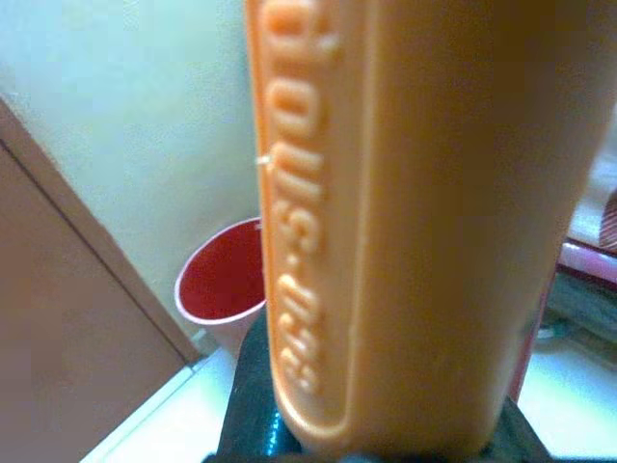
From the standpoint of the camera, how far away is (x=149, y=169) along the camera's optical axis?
2.495 ft

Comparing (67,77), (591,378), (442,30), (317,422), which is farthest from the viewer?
(591,378)

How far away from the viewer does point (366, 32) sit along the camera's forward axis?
42mm

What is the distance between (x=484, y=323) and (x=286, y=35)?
4.7cm

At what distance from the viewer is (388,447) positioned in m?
0.062

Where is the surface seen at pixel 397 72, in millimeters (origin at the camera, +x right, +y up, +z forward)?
(9, 17, 43)

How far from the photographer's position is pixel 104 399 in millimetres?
856

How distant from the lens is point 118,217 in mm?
750

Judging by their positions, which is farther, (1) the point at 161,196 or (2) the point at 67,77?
(1) the point at 161,196

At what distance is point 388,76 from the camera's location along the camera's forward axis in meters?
0.044

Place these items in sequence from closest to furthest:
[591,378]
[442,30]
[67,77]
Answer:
[442,30] < [67,77] < [591,378]

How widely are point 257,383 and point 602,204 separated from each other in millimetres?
614

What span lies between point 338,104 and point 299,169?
1.0 centimetres

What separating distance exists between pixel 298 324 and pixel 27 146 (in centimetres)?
73.4

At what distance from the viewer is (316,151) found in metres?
0.051

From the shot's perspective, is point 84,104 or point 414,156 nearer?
point 414,156

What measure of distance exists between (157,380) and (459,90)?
105.4 centimetres

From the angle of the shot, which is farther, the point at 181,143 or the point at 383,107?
the point at 181,143

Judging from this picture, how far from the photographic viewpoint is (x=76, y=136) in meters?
0.660

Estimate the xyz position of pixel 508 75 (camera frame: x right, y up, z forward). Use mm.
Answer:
(22, 17, 43)

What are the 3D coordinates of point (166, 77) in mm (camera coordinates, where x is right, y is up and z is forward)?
(-274, 282, 727)

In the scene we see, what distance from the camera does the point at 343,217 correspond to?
0.171ft

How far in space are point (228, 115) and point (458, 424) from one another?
846mm
